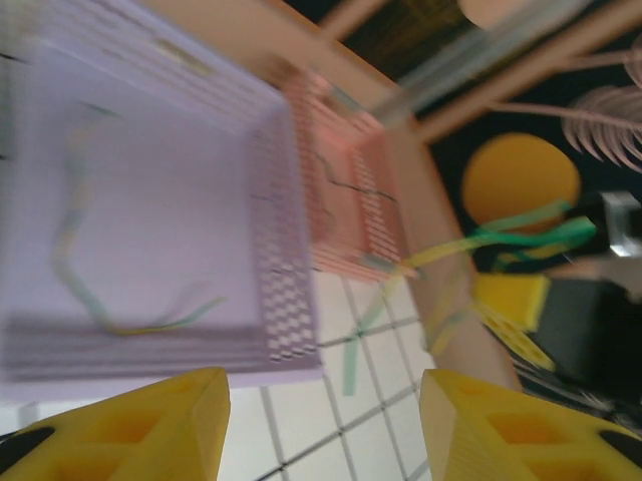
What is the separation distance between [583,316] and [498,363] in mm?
517

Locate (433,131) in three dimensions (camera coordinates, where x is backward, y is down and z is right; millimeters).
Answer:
(-779, -218, 226)

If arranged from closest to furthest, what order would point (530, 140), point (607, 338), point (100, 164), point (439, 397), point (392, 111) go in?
point (439, 397) → point (607, 338) → point (100, 164) → point (530, 140) → point (392, 111)

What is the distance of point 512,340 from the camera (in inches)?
9.74

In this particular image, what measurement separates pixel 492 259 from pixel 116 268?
1.986 feet

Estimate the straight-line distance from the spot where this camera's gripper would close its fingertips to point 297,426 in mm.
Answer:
363

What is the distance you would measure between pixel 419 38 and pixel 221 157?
0.424 metres

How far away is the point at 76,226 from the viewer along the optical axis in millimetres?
320

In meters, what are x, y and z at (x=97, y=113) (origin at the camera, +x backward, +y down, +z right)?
(-0.374, -0.123, -0.211)

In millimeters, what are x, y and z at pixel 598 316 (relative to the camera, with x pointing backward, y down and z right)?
(-228, 43, 162)

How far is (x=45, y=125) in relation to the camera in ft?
1.089

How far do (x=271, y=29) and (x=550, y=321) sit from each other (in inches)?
20.53

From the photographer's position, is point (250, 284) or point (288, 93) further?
point (288, 93)

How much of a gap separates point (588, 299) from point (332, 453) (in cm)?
32.6

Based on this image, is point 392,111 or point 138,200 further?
point 392,111

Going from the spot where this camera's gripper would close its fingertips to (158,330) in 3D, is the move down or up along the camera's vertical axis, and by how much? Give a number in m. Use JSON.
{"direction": "down", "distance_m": 0.041}

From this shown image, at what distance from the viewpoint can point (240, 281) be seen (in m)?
0.431

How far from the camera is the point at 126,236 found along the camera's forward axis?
35.1 centimetres

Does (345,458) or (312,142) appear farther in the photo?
(312,142)

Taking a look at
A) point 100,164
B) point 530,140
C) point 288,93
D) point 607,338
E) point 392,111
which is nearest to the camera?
point 607,338

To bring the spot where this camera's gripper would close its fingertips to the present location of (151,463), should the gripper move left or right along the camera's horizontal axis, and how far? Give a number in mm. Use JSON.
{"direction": "left", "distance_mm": 26}

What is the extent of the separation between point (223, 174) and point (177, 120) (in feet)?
0.256

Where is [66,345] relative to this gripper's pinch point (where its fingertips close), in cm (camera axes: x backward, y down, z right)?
(-19.0, 4.0, -18.4)

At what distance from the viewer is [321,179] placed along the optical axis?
2.086 feet

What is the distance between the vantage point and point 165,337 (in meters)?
0.343

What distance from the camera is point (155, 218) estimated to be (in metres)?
0.380

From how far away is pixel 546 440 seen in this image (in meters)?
0.068
